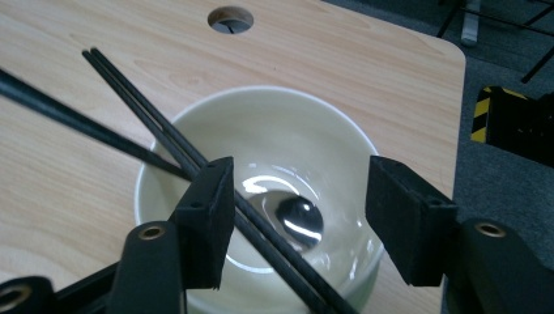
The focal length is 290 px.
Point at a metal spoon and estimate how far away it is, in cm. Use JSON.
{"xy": [293, 213], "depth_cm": 17.1}
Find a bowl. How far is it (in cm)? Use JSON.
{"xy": [301, 149], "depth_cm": 18.6}
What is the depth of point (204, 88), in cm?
25.5
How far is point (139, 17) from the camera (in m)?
0.296
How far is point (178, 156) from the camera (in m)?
0.140
